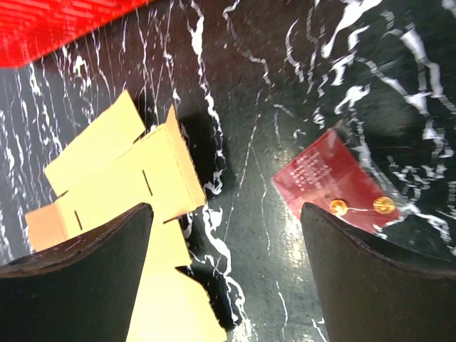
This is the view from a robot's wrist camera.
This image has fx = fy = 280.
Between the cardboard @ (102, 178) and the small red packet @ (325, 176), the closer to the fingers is the small red packet.
